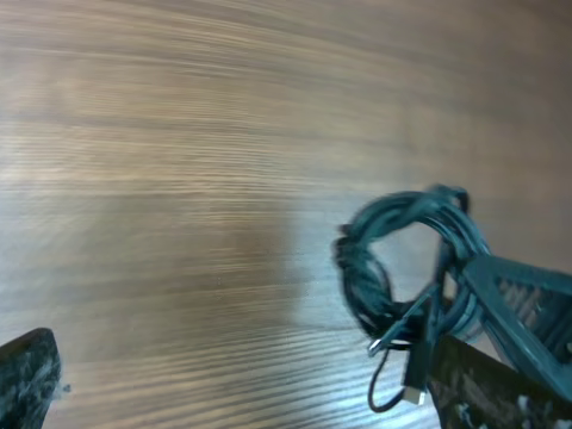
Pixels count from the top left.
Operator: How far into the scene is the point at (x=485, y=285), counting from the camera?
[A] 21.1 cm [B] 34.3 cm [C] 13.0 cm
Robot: [A]
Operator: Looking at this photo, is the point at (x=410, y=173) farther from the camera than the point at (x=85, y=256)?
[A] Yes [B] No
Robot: [A]
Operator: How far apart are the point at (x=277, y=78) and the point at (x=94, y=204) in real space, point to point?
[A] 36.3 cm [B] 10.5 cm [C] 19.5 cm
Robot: [C]
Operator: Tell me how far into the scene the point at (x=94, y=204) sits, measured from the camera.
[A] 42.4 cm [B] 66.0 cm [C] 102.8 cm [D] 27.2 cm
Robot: [D]
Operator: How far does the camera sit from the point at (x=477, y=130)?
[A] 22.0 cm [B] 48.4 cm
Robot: [B]
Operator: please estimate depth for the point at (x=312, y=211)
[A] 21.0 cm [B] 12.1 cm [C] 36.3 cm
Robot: [C]
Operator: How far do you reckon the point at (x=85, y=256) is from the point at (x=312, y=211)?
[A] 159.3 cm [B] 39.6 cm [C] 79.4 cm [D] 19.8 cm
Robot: [D]
